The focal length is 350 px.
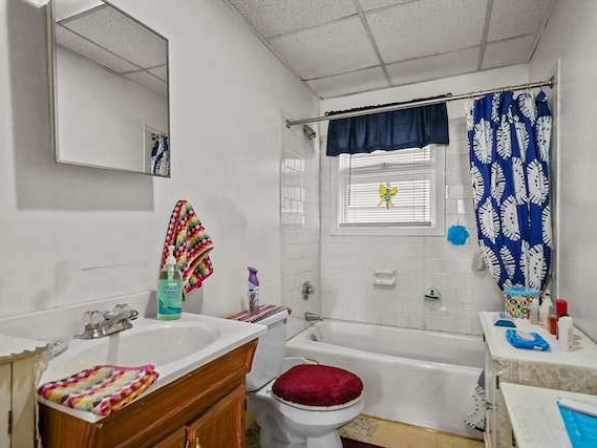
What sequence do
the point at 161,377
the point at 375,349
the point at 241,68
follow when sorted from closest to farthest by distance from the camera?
the point at 161,377 → the point at 241,68 → the point at 375,349

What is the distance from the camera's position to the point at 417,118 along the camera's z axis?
277 centimetres

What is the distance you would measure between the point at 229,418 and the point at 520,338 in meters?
1.18

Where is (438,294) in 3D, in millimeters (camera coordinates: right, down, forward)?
(1112, 560, 2766)

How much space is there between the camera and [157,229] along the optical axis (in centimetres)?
147

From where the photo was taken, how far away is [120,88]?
1300mm

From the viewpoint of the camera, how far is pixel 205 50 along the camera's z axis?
1.76 metres

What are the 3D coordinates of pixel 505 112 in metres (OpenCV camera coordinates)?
(1.32, -0.71, 2.21)

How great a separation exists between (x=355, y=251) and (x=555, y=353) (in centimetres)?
183

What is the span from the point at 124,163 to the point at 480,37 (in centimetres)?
225

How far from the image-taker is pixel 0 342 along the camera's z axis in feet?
2.31

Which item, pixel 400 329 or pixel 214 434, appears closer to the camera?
pixel 214 434

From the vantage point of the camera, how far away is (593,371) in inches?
46.2

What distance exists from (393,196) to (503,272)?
105cm

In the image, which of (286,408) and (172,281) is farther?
(286,408)

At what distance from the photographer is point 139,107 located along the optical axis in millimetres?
1363

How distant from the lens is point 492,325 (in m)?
1.68

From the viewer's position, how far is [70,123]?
3.64 feet

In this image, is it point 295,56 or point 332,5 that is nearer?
point 332,5

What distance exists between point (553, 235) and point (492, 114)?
0.84 meters

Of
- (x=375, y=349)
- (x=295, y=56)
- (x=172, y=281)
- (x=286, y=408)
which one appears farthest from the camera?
(x=375, y=349)

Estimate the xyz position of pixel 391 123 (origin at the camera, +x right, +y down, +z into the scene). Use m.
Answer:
(0.77, -0.83, 2.85)

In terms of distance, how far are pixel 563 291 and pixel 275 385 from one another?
158 cm
